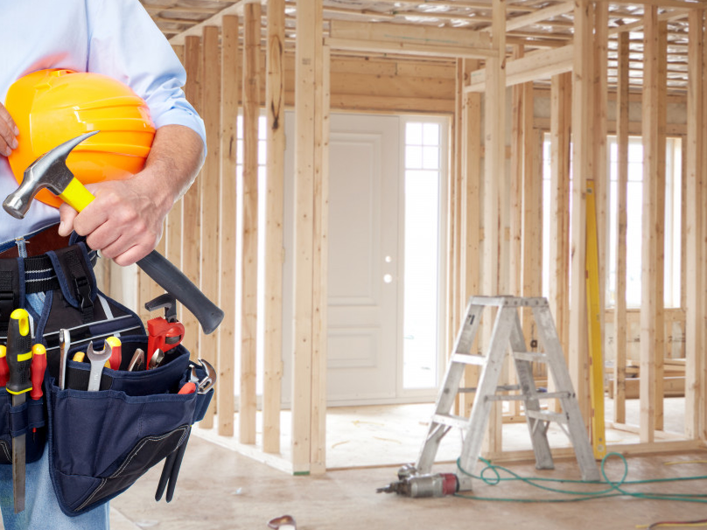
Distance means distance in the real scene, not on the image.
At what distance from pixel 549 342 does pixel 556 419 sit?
43cm

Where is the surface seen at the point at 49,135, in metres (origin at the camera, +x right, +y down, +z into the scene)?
(-0.35, -0.15, 1.02)

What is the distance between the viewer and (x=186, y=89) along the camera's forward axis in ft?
20.7

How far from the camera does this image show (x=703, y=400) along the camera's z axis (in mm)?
5788

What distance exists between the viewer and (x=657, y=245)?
581 centimetres

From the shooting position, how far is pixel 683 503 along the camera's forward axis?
14.5 feet

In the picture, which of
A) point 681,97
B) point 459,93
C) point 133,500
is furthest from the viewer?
point 681,97

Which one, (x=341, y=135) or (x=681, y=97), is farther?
(x=681, y=97)

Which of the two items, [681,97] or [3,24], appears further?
[681,97]

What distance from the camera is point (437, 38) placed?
5200 mm

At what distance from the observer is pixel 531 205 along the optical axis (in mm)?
7278

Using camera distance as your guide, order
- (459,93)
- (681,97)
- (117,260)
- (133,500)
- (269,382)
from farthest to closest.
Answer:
(681,97) > (459,93) > (269,382) > (133,500) > (117,260)

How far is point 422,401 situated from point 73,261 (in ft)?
22.5

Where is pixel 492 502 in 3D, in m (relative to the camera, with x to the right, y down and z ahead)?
(0.71, 1.21, 4.44)

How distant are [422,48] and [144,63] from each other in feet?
13.9

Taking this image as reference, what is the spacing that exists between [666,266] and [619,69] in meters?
3.53

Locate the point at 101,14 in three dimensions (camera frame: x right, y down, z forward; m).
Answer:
(-0.33, -0.33, 1.15)

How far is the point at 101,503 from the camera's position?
106 centimetres

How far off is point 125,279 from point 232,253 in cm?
133

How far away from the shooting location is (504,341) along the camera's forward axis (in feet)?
15.6

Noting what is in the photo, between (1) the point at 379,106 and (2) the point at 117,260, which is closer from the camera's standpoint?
(2) the point at 117,260

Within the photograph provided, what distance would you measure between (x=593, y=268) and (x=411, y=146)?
273 cm

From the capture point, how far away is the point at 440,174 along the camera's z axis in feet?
25.5
